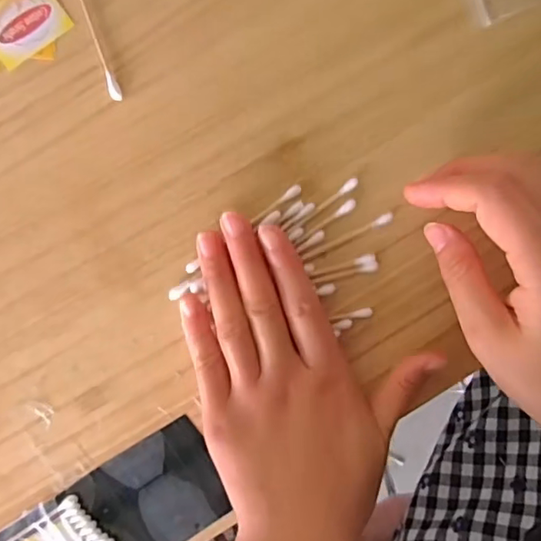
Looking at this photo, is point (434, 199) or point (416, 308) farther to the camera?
point (416, 308)

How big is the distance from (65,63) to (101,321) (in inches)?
5.11

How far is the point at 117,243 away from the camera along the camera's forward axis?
29.2 cm

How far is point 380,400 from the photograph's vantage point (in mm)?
279

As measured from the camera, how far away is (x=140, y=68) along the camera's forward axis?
10.90 inches

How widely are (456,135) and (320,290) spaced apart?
0.106 m

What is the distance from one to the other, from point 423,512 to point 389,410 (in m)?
0.123

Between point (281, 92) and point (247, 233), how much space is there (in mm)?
73

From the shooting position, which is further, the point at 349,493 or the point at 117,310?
the point at 117,310

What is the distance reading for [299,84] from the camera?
0.275 metres

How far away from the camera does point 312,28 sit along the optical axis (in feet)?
0.890

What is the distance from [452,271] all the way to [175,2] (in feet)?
0.604

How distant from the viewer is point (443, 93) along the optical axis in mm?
271

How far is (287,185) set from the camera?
28.4cm

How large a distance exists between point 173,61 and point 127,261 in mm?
102

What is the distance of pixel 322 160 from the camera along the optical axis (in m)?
0.280

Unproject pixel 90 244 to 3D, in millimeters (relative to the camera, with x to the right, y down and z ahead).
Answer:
(-90, -14, 293)

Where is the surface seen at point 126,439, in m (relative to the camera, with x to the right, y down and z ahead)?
(-0.075, 0.089, 0.307)

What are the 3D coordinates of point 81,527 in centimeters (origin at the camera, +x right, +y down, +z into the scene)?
(-10.0, 13.8, 31.4)

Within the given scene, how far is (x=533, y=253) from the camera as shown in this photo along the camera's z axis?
0.211 meters

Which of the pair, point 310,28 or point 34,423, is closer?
point 310,28

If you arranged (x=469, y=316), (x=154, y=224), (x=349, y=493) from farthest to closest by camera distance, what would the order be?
(x=154, y=224), (x=349, y=493), (x=469, y=316)

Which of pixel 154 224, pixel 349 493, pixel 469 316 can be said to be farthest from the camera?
pixel 154 224
